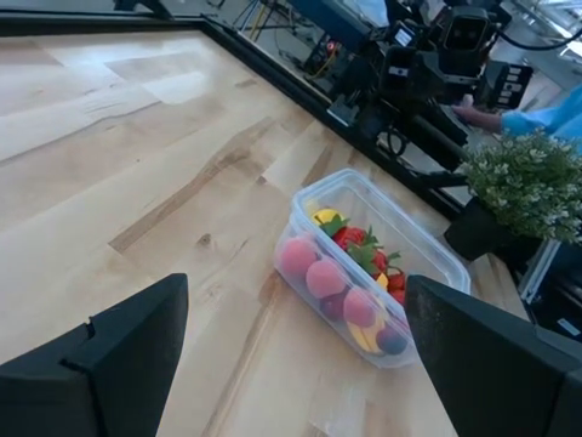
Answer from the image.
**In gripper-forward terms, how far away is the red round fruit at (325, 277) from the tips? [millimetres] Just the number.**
199

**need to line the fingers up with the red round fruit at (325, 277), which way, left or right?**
right

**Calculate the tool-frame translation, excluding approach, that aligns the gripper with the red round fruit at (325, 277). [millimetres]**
right 42, down 102

